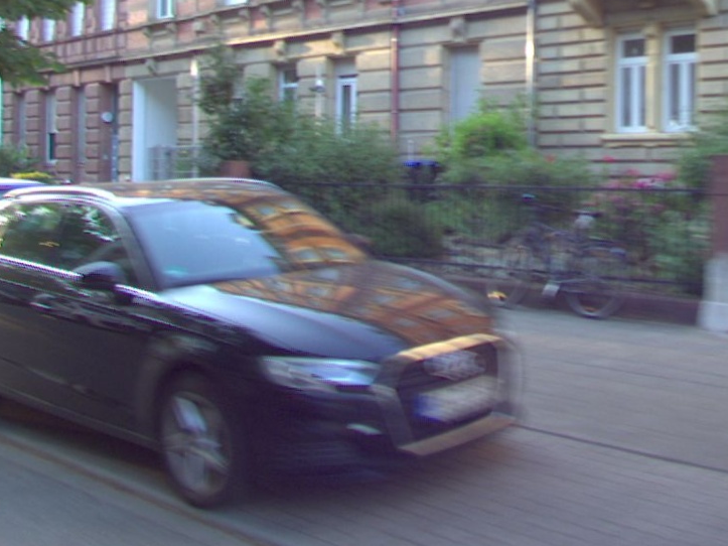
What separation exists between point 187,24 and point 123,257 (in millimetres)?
23229

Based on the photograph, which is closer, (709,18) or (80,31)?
(709,18)

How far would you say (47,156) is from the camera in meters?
34.7

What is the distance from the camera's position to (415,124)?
21.0 m

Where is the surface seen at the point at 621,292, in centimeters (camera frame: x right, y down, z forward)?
(238, 19, 912)

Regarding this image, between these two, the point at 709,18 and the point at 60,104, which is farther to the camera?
the point at 60,104

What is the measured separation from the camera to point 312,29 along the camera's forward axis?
23.3 metres

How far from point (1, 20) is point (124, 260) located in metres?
9.58

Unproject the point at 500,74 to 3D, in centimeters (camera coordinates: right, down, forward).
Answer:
(266, -375, 1920)

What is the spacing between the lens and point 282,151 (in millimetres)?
14623

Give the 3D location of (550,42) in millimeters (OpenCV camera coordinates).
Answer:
(3458, -4134, 18139)

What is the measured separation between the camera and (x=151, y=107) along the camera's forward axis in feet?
100

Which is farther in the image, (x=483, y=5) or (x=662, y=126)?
(x=483, y=5)

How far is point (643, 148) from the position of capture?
1681 centimetres

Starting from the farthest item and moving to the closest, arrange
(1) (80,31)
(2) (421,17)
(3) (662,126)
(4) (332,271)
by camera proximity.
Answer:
(1) (80,31) → (2) (421,17) → (3) (662,126) → (4) (332,271)

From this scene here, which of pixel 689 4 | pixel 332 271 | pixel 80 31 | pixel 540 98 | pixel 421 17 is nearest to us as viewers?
pixel 332 271

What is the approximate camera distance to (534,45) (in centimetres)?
1847

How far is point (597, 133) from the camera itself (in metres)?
17.5

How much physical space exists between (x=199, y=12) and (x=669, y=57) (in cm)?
1430

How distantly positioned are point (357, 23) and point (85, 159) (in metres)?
13.0

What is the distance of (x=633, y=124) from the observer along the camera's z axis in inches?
680

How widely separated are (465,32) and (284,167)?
297 inches

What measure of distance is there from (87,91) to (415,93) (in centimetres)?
1448
